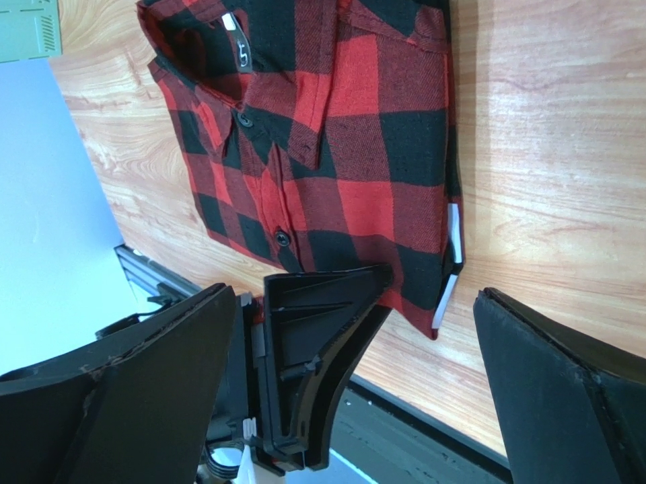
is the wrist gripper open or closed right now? The gripper is open.
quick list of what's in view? folded shirt, wood-look table, black robot parts, gripper jaws
What's the spatial distance between the red shirt at pixel (334,131) and the surface at (392,246), in centimeters? Return JSON. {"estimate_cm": 7.4}
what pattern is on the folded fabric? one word plaid
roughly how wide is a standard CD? A standard CD is about 12 cm across.
